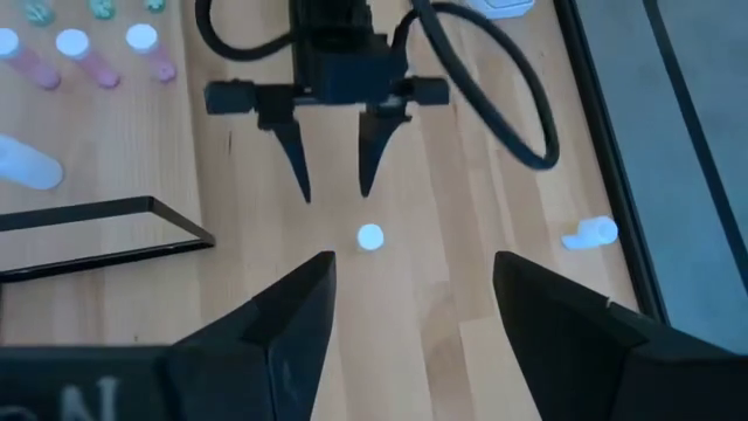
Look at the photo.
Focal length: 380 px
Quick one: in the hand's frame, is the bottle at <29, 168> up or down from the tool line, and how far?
Down: 28mm.
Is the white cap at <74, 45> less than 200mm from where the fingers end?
No.
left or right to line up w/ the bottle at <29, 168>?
left
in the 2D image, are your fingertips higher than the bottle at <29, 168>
No.
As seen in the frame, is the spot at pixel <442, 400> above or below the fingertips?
Below.
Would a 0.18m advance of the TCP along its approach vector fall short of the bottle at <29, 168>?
Yes.
